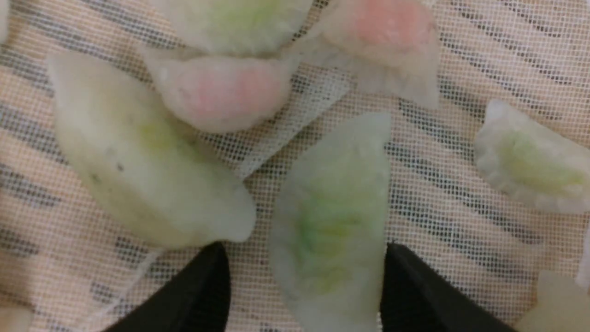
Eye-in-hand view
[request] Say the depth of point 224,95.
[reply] 0.108 m
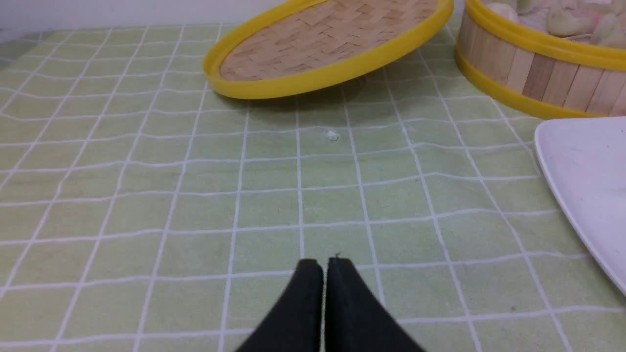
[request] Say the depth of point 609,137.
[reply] 0.363 m
